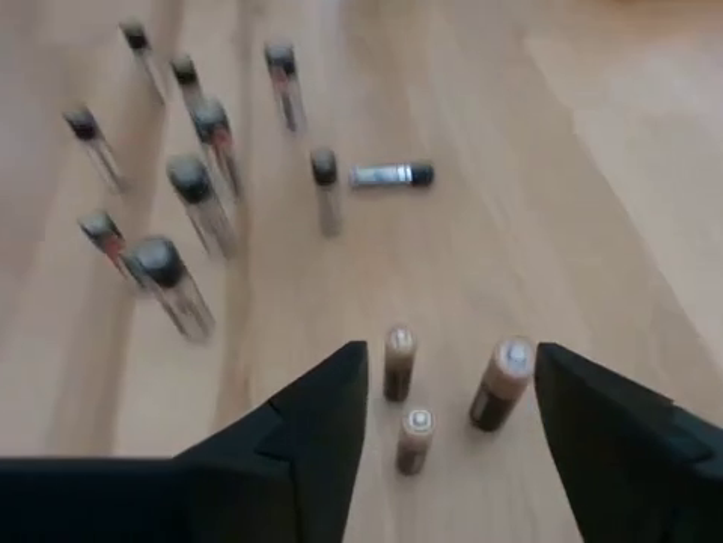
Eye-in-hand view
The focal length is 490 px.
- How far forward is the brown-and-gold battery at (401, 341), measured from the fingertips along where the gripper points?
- approximately 39 mm
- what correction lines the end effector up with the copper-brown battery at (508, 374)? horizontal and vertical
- right 18 mm, down 21 mm
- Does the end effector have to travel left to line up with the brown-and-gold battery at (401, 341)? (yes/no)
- yes
